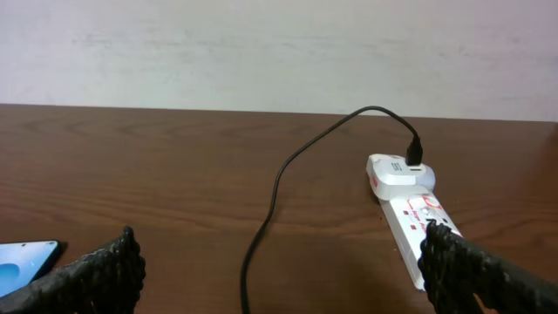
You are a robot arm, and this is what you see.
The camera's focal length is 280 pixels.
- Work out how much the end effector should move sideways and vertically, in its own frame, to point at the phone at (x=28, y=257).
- Left by 0.251 meters, down by 0.140 meters.
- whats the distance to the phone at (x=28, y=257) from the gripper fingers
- 0.320 meters.
